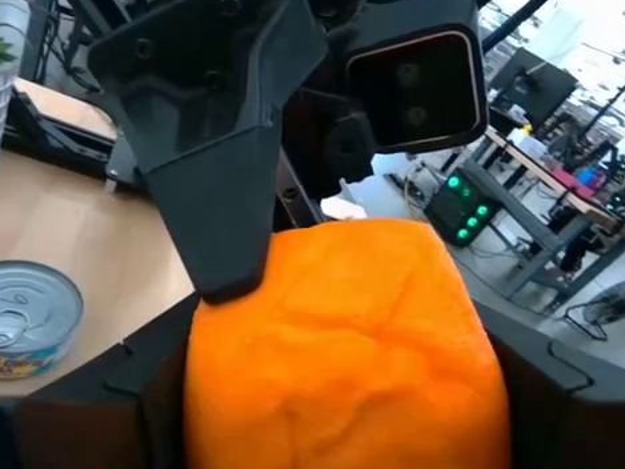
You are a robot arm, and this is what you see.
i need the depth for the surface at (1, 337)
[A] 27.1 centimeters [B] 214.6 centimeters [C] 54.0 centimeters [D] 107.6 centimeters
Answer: [A] 27.1 centimeters
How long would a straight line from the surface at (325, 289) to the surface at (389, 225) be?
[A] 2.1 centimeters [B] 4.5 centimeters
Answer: [A] 2.1 centimeters
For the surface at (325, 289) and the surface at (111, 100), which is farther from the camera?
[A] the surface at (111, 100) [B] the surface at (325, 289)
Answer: [A] the surface at (111, 100)
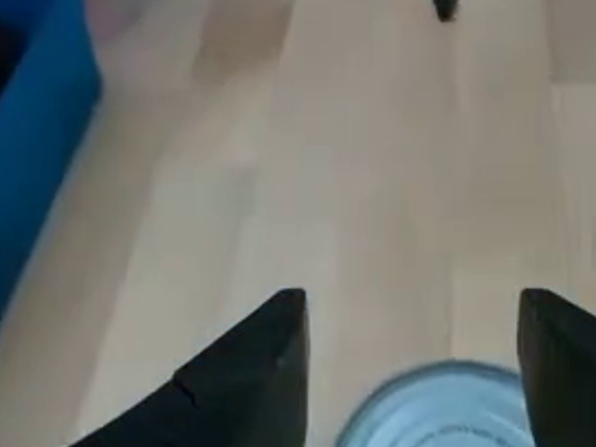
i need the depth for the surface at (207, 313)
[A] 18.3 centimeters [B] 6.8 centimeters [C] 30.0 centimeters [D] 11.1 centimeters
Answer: [C] 30.0 centimeters
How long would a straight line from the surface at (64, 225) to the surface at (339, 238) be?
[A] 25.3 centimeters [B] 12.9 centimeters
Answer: [B] 12.9 centimeters
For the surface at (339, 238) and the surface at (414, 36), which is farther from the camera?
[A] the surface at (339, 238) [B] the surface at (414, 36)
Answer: [B] the surface at (414, 36)
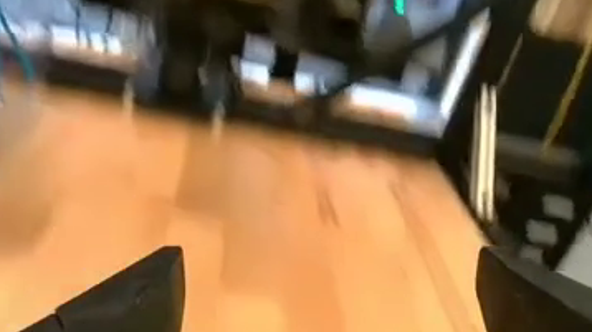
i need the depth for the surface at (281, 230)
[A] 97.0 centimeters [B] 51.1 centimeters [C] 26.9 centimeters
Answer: [B] 51.1 centimeters
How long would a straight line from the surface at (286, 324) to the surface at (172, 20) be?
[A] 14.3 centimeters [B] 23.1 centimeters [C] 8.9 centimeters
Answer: [B] 23.1 centimeters
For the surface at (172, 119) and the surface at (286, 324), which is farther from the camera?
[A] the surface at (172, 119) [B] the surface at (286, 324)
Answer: [A] the surface at (172, 119)
